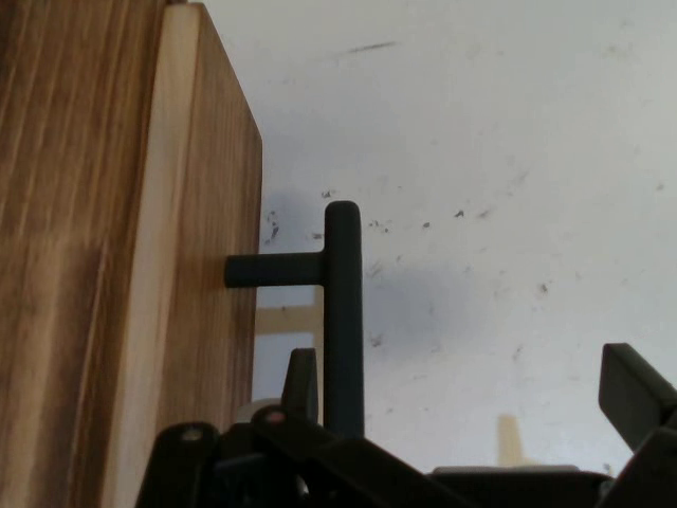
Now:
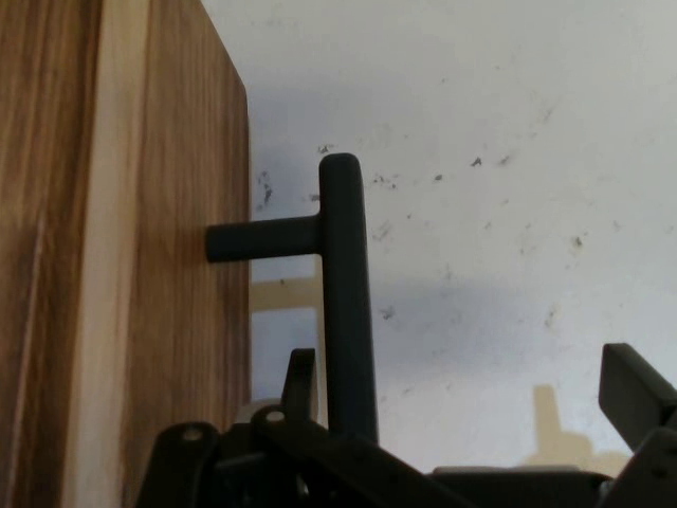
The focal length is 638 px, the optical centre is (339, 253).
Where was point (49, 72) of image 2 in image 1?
[114, 125]
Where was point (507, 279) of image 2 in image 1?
[481, 317]
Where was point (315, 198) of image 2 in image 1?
[319, 236]
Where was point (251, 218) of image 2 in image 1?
[259, 251]
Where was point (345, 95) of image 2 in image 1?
[348, 149]
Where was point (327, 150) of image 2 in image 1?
[330, 196]
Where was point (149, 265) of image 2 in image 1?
[184, 285]
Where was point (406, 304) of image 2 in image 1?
[393, 334]
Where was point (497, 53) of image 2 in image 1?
[482, 121]
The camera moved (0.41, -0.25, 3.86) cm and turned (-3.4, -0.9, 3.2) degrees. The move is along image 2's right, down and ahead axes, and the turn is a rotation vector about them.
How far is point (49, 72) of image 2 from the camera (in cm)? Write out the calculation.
Match in image 1: (114, 125)
Lens distortion: small
With the camera's turn undone = (114, 125) rotated by (3.4, 0.9, -3.2) degrees = (114, 99)
Disparity in x = 114 − 49 = 65 px
Pixels from centre = 114 − 339 = -225 px
Depth = (focal length × move right − pixels from centre × move ahead) / disparity = (638 × 0.41 − (-225) × 3.86) / 65 = (261.58 − (-868.5)) / 65 = 1130.08 / 65 = 17.4 cm
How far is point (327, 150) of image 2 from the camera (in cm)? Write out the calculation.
Match in image 1: (330, 196)
Lens distortion: small
With the camera's turn undone = (330, 196) rotated by (3.4, 0.9, -3.2) degrees = (336, 158)
Disparity in x = 336 − 327 = 9 px, too small to triangulate
Estimated depth ≈ 30.5 cm
